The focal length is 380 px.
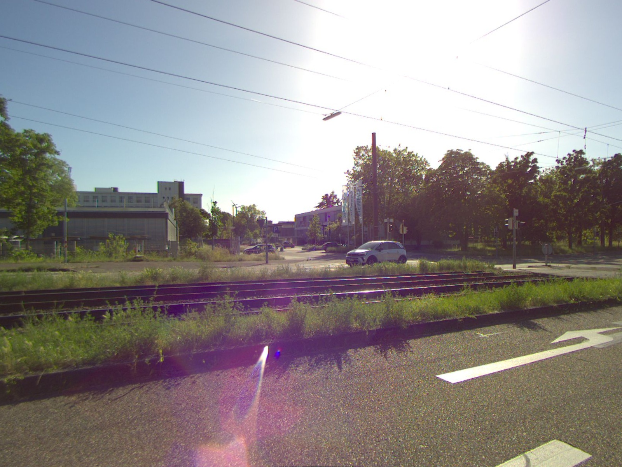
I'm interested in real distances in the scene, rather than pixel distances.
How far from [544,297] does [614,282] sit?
11.8 feet

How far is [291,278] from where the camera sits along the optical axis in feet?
44.6

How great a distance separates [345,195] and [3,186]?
42600 mm

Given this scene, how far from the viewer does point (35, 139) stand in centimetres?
2248

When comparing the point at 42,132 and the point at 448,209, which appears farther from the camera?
the point at 448,209

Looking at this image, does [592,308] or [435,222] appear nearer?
[592,308]

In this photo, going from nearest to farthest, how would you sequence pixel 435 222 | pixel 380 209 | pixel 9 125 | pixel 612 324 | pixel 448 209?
pixel 612 324, pixel 9 125, pixel 448 209, pixel 435 222, pixel 380 209

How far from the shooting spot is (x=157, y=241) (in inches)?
1443

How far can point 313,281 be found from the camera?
13.1m

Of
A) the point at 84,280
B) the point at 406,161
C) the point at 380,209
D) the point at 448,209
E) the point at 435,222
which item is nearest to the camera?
the point at 84,280

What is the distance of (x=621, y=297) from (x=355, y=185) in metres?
46.7

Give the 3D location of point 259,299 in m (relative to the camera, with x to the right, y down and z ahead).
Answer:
(-1.19, 1.45, 8.81)

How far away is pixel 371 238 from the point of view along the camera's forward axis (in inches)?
1361

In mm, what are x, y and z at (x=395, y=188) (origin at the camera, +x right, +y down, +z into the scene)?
(13116, -6755, 59344)

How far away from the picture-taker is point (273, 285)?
12.3 m

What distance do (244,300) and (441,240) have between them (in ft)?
194

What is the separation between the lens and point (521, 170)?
144 ft

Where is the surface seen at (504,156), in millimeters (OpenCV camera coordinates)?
(23492, -8950, 46129)

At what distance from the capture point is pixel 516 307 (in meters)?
7.35

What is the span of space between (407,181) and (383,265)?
5054cm

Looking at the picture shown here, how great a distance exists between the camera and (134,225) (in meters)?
43.6

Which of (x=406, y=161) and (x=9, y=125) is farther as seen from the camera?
(x=406, y=161)

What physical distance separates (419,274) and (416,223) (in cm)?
3543
